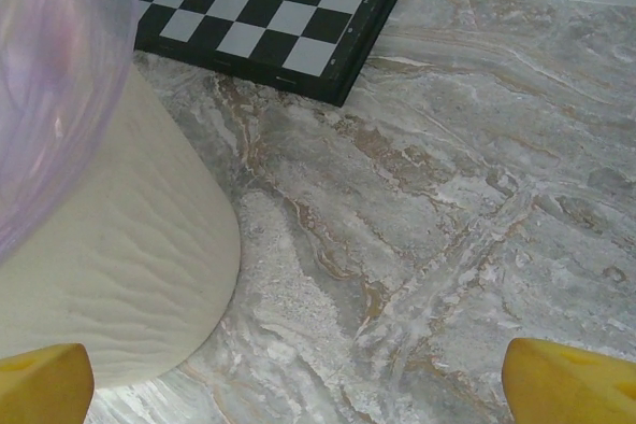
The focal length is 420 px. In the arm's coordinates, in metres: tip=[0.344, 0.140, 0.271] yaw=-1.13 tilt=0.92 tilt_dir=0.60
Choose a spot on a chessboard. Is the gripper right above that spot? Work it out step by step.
Chessboard: at (261, 10)
Where the gripper would land: (368, 395)
Offset right in the picture ≈ -0.073 m
Offset up in the picture ≈ 0.370 m
Picture right, in the arm's axes = (cos(yaw), sin(yaw)) = (cos(-1.13), sin(-1.13)) = (0.427, -0.904)
Picture up, in the arm's axes = (-sin(yaw), cos(yaw)) = (0.904, 0.427)
Move = offset right × picture right + offset up × picture up = -0.073 × (0.427, -0.904) + 0.370 × (0.904, 0.427) = (0.303, 0.224) m
Target = tip + move = (0.344, 0.140) + (0.303, 0.224) = (0.647, 0.364) m
Length of the move = √(0.303² + 0.224²) = 0.377 m
Lined up (within 0.02 m)? 0.377 ≥ 0.02, so no
